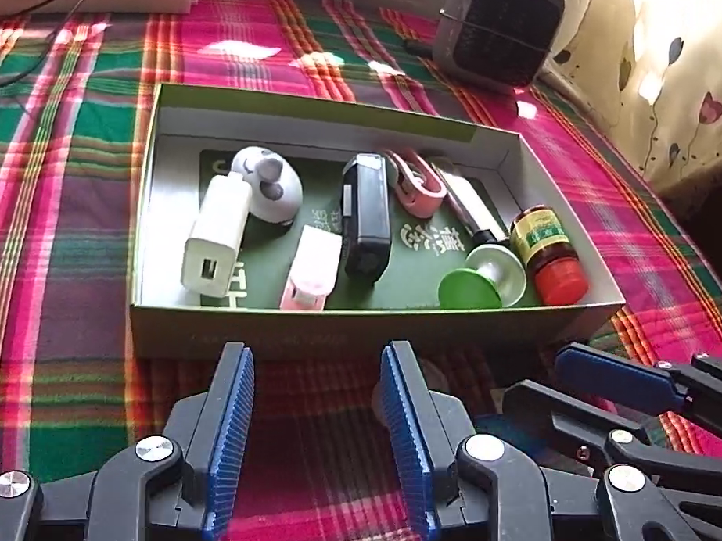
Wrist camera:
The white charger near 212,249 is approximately 20mm in width.
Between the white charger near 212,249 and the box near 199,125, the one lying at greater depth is the box.
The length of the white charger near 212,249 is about 53mm.
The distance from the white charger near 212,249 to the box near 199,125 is 114mm.
